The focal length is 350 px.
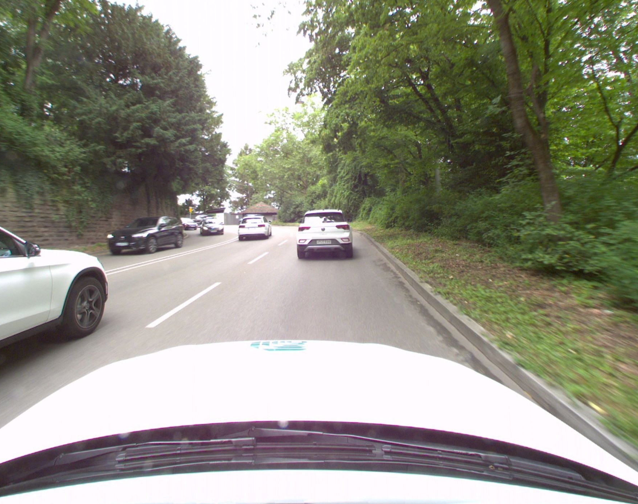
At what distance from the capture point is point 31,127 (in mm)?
13079

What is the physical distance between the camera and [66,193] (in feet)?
46.0

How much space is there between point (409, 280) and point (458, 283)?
1.05 meters

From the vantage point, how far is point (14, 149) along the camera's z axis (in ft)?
34.8

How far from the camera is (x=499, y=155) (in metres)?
11.2

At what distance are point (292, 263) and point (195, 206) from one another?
59037mm

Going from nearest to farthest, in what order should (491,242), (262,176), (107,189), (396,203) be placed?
(491,242)
(107,189)
(396,203)
(262,176)

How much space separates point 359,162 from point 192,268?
22.2 metres

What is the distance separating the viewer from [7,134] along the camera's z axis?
1048 cm

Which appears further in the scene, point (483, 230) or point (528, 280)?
point (483, 230)

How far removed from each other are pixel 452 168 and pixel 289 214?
93.6ft

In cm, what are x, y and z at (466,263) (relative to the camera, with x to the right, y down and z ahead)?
(312, 20, 813)

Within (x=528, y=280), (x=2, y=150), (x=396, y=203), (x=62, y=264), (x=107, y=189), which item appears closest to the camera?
(x=62, y=264)

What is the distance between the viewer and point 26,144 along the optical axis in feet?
35.9

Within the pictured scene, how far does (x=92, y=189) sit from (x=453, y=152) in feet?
52.9

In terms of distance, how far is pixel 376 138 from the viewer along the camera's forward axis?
2210 cm

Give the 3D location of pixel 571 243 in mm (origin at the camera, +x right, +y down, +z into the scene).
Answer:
(3904, -167, 6090)

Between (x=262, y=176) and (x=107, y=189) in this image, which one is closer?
(x=107, y=189)

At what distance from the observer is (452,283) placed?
6760mm

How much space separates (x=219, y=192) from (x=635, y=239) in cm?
5663

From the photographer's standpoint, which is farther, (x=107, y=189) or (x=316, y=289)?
(x=107, y=189)

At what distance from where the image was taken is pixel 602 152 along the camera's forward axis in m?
9.06

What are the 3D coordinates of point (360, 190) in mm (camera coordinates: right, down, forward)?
(3308, -5149, 29637)
